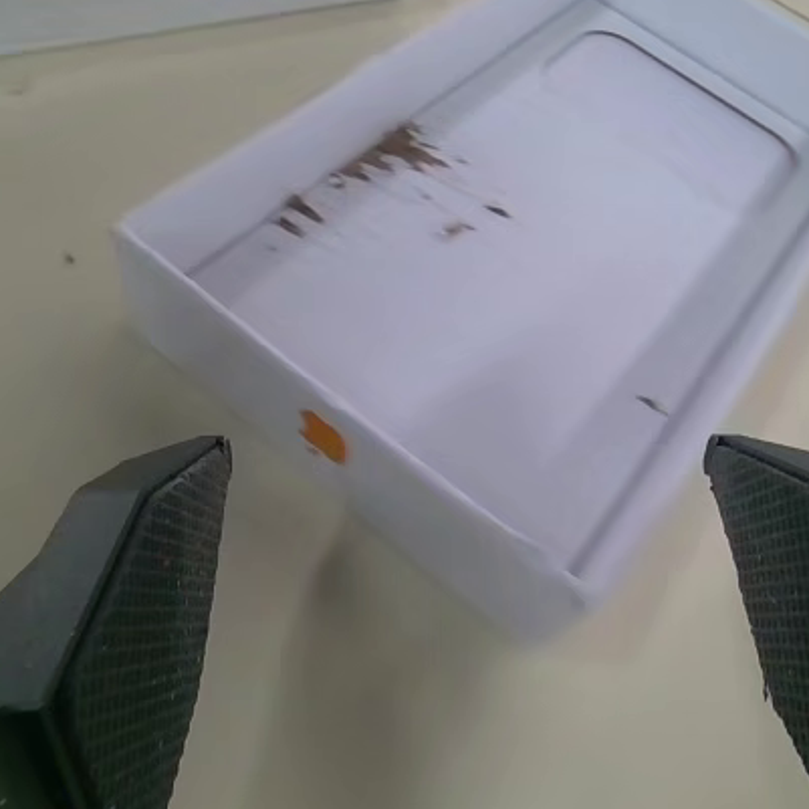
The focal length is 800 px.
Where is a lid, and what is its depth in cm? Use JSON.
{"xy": [533, 307], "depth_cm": 17.4}
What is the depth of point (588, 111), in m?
0.22
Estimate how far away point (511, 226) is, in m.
0.19
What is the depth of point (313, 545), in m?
0.13
